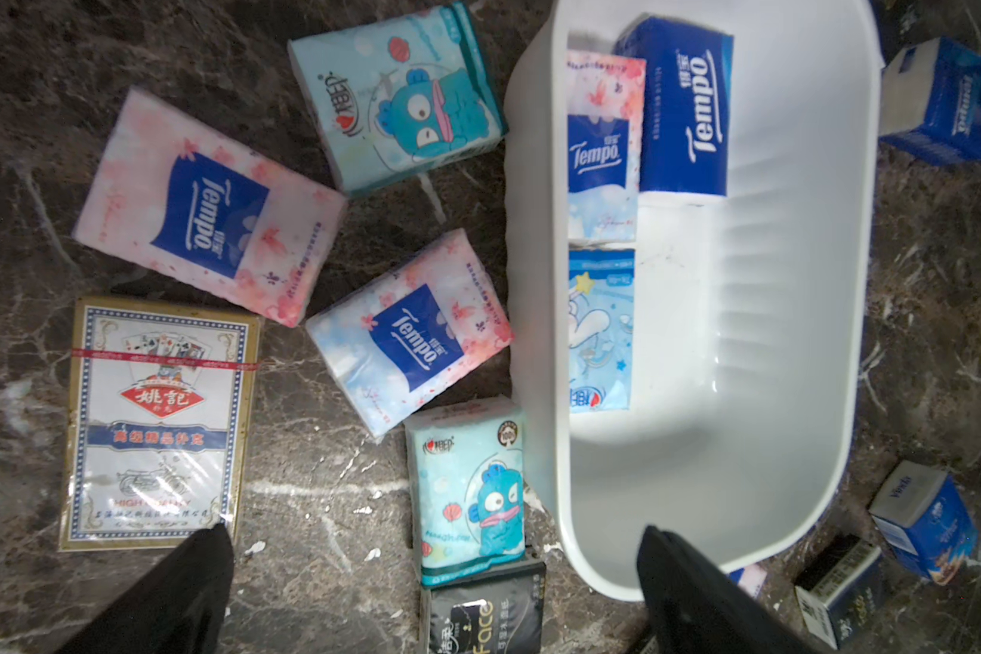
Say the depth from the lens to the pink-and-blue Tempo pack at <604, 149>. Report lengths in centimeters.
17.2 centimeters

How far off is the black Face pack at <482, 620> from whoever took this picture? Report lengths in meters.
0.196 meters

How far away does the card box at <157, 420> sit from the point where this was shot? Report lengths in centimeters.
14.9 centimeters

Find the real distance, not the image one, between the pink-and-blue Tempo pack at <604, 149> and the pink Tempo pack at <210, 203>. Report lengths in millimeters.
155 millimeters

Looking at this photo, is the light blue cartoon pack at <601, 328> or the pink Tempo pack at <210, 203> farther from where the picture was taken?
the light blue cartoon pack

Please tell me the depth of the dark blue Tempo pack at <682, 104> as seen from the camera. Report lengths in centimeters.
18.2 centimeters

